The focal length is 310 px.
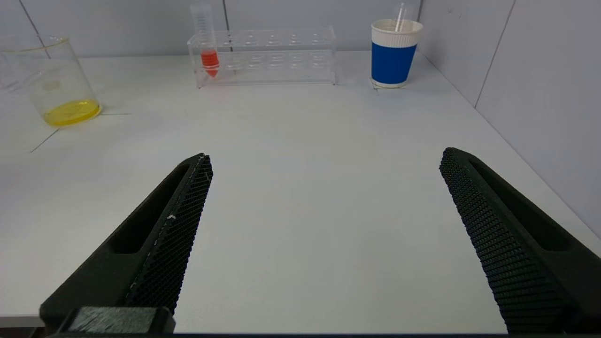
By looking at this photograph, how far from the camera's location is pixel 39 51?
37.6 centimetres

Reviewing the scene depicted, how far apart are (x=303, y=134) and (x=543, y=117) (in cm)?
26.7

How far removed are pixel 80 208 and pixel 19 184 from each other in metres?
0.097

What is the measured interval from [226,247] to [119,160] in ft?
0.659

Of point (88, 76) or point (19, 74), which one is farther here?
point (88, 76)

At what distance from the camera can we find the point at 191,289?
232mm

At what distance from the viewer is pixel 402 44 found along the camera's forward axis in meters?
0.450

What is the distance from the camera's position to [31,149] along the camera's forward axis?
38.8 centimetres

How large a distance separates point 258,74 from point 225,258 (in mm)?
366

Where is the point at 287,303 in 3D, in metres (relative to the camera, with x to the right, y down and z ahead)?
(-0.011, 0.095, 0.222)

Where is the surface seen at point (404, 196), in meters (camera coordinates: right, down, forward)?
(0.103, 0.023, 0.307)

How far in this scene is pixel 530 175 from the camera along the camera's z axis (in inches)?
12.96

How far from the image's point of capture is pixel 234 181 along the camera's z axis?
330 millimetres

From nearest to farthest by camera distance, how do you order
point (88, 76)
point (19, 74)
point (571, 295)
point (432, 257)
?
point (571, 295) → point (432, 257) → point (19, 74) → point (88, 76)

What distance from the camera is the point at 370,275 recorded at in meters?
0.239

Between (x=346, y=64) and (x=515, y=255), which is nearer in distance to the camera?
(x=515, y=255)

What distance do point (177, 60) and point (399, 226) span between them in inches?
22.68

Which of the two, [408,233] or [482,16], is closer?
[408,233]

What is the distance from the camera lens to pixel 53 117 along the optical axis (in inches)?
16.62

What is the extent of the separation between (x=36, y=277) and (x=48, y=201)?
0.327 feet

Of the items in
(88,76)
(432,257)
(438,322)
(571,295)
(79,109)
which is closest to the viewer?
(571,295)

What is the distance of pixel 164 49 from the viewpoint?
0.663 meters

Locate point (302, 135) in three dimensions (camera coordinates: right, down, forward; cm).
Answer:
(-0.1, -4.9, 39.8)
